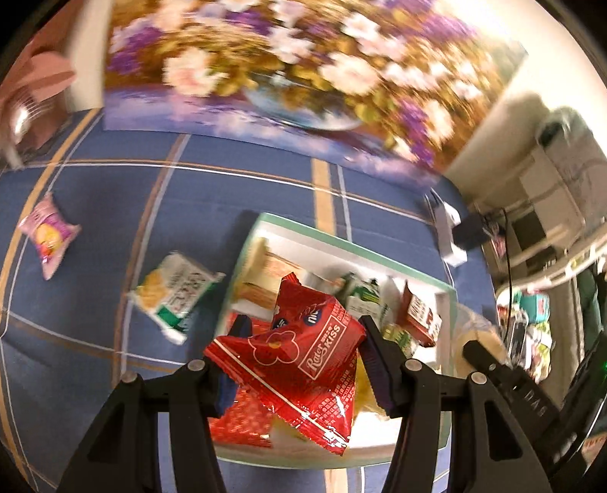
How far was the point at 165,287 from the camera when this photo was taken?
0.17 metres

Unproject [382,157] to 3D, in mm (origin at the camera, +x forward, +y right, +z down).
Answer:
(345, 126, -145)

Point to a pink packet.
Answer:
[49, 233]

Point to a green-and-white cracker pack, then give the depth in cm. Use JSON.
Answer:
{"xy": [175, 294], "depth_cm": 17.1}

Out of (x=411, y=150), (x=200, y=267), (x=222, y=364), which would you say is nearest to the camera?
(x=222, y=364)

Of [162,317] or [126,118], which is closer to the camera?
[162,317]

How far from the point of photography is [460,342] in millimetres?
152

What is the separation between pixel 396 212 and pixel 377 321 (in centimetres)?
20.7

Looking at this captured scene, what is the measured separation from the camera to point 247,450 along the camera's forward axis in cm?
13.9

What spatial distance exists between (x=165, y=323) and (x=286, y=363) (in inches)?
5.19

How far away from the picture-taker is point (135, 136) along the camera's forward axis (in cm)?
25.4

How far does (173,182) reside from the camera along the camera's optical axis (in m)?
0.24

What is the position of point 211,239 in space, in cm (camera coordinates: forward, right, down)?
(23.1, -9.6, -0.8)

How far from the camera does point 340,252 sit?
0.864ft

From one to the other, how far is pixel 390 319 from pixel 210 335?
0.19m

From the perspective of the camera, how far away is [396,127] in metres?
0.30

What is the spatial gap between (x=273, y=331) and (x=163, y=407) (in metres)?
0.05

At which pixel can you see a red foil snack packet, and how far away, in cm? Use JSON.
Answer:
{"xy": [303, 365], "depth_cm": 7.9}

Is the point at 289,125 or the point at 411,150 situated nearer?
the point at 289,125

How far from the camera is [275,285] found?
191 millimetres
